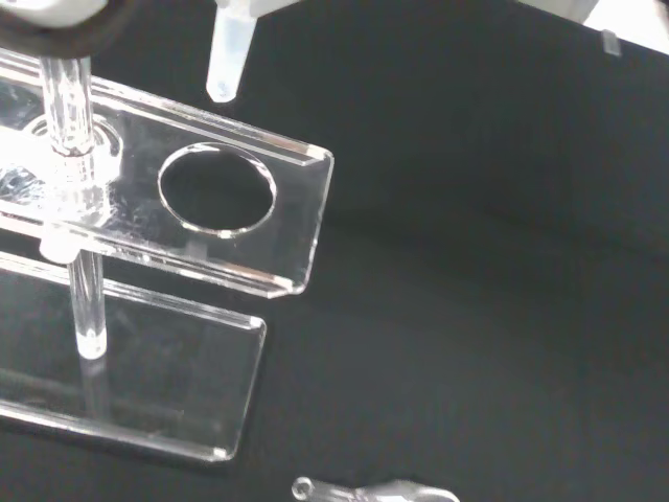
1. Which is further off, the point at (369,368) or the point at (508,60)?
the point at (508,60)
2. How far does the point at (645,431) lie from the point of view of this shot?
18.7 in
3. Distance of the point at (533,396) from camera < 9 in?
no
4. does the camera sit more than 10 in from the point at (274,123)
yes
